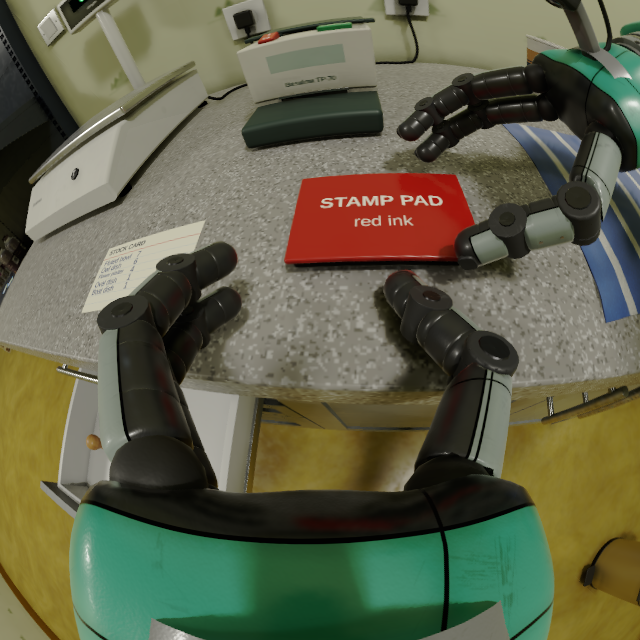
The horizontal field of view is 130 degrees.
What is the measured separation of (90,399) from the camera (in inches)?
18.23

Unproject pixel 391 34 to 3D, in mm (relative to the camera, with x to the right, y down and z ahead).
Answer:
(141, -562, 339)

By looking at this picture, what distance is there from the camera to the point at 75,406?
1.375ft

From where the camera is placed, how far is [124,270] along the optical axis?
206 mm

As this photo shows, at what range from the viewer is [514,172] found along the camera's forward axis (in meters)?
0.180

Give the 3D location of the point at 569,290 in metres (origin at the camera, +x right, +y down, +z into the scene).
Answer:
(0.154, -0.018, 0.126)

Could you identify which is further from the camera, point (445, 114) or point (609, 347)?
point (445, 114)

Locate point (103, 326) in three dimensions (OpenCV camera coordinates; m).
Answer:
(-0.059, 0.002, 0.062)

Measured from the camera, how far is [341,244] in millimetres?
148

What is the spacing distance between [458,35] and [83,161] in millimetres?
696

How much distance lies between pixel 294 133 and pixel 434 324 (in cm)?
23.5

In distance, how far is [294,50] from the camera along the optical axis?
192mm

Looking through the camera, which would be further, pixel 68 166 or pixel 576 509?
pixel 576 509

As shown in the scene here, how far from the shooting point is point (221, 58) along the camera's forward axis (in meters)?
0.400

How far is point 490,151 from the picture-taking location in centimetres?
19.7

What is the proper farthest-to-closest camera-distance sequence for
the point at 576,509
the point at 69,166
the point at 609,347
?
the point at 576,509
the point at 69,166
the point at 609,347

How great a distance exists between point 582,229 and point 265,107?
31.4 centimetres

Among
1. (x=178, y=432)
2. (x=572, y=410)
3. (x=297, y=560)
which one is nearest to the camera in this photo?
(x=297, y=560)

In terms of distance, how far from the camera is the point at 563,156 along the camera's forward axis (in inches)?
7.26

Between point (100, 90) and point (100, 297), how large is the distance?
72.7 centimetres

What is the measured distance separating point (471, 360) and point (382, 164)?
188mm

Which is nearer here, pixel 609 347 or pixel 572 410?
pixel 609 347

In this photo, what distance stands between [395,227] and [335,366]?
0.270ft
